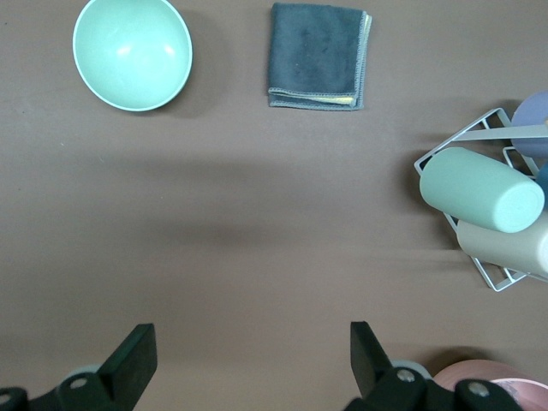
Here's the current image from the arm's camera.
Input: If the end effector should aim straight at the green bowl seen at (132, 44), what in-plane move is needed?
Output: Left 7 inches and up 9 inches.
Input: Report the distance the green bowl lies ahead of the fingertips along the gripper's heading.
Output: About 11 inches.
